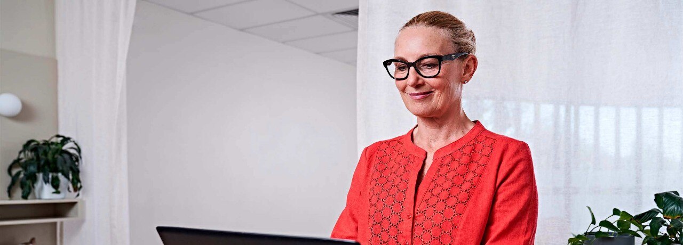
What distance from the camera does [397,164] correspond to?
4.26ft

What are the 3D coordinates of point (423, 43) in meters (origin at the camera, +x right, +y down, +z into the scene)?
(0.17, -0.16, 1.20)

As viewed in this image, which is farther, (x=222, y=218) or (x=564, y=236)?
(x=222, y=218)

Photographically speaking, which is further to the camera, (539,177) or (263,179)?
(263,179)

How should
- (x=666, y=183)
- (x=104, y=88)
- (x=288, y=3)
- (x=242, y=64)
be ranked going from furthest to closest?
(x=242, y=64)
(x=288, y=3)
(x=104, y=88)
(x=666, y=183)

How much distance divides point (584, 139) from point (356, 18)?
3387mm

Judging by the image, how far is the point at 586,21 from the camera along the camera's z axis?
215 centimetres

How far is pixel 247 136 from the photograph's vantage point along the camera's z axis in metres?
5.82

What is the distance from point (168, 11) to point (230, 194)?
1.76 meters

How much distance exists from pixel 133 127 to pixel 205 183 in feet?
2.92

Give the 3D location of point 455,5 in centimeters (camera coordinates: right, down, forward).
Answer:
(48, -49, 246)

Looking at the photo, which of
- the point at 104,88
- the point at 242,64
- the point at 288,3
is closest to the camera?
the point at 104,88

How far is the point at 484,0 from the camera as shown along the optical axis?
93.3 inches

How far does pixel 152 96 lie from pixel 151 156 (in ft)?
1.62

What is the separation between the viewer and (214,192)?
5.36 meters

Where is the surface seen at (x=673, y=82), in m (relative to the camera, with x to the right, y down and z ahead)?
(1.11, -0.13, 1.97)

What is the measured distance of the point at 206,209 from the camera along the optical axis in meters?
5.27

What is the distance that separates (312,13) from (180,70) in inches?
49.3

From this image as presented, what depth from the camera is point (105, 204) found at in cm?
388

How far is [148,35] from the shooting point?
4816mm

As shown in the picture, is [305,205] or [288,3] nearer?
[288,3]

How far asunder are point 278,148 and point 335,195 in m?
1.36

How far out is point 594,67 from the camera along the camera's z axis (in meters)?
2.12
